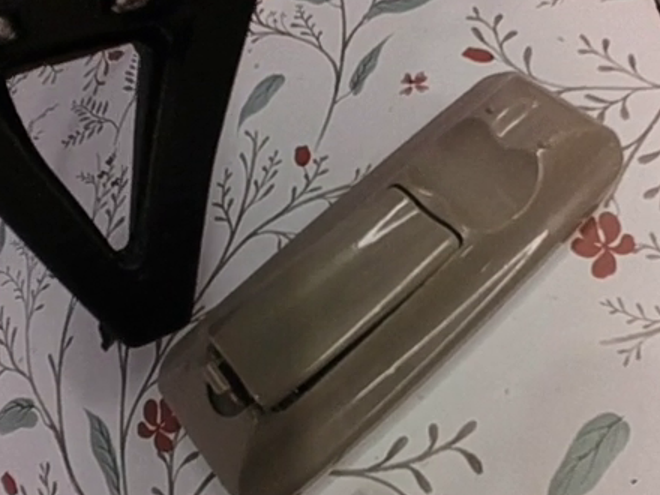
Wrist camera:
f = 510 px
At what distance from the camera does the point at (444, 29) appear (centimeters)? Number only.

17.4

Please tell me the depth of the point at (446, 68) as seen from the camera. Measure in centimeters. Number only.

16.4

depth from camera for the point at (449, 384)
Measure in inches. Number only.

4.7

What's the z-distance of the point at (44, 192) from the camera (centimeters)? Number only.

7.3

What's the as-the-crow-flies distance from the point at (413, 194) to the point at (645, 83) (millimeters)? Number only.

99

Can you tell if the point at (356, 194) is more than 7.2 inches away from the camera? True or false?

False.

